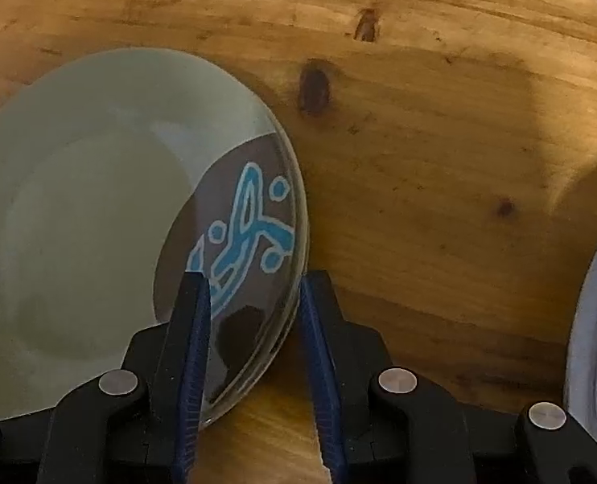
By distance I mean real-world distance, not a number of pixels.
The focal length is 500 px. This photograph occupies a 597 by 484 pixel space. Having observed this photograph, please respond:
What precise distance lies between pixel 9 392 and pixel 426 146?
6.59 inches

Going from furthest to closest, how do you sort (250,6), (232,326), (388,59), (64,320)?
(250,6)
(388,59)
(64,320)
(232,326)

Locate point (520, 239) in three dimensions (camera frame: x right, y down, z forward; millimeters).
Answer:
(74, 1, 154)

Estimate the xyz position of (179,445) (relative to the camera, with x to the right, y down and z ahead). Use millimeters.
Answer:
(-18, 32, 71)

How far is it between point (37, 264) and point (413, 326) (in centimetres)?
13.3

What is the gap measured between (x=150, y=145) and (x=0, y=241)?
0.072 metres

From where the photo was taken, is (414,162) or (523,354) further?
(414,162)

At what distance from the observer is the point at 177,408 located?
0.251 feet

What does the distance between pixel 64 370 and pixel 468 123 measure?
0.165 metres

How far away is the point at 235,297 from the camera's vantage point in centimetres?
13.3

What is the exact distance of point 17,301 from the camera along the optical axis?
158 millimetres

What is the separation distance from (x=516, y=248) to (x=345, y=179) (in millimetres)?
64

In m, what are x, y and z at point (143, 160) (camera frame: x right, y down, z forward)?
(-0.054, -0.028, 0.164)

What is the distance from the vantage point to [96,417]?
0.070m

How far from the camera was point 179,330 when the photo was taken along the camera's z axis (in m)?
0.095

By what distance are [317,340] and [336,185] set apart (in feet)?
0.283

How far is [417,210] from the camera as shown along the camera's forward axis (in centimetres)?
16.5

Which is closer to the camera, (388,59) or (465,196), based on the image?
(465,196)

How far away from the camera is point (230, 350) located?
0.127 m

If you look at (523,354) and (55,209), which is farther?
(55,209)

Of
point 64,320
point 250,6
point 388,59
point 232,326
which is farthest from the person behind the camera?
point 250,6

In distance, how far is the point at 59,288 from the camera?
161 mm

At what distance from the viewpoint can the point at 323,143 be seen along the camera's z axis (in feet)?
0.587
